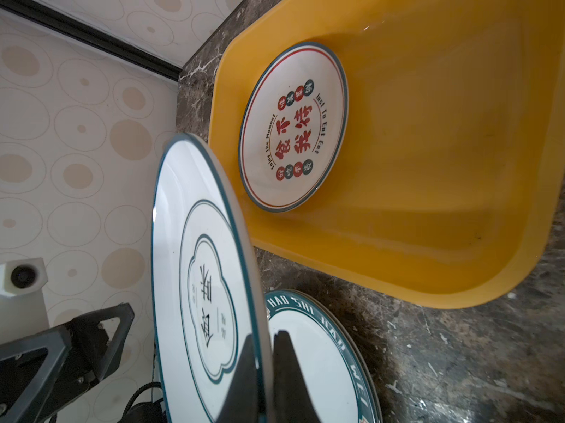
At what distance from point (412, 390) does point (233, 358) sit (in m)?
0.182

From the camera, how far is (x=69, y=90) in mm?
548

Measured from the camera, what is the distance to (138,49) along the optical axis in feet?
2.057

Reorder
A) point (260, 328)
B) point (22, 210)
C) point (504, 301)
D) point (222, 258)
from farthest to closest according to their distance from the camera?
point (22, 210), point (504, 301), point (222, 258), point (260, 328)

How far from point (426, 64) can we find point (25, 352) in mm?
389

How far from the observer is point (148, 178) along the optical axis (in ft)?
2.218

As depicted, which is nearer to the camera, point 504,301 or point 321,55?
point 504,301

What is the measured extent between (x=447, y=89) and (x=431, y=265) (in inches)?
5.40

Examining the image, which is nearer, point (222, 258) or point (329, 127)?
point (222, 258)

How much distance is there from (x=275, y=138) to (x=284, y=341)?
29.3 cm

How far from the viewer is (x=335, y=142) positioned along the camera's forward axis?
245mm

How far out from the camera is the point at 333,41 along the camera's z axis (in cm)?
27.7

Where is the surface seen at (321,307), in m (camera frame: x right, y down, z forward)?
(0.040, 0.095, 0.254)

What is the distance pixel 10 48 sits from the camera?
0.479 m

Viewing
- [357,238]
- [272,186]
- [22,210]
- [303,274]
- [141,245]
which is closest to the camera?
[357,238]

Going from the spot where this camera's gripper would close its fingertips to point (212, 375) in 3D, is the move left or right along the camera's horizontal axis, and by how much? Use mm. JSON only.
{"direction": "left", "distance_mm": 39}

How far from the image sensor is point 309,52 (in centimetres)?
28.0

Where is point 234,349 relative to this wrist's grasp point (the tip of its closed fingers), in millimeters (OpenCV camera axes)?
(-19, 19, 32)

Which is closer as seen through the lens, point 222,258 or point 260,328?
point 260,328

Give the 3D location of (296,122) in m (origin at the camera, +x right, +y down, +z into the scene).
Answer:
(0.017, -0.110, 0.313)

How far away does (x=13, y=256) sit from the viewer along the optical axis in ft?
1.587

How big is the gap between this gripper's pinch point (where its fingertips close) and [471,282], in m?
0.125

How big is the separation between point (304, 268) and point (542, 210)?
0.728 ft

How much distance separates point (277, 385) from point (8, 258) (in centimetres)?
72.4

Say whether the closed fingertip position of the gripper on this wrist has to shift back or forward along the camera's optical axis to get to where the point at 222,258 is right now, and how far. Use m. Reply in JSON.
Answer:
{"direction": "forward", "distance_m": 0.034}

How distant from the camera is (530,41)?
171 millimetres

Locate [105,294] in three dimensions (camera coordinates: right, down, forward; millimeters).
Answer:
(-472, 208, 605)
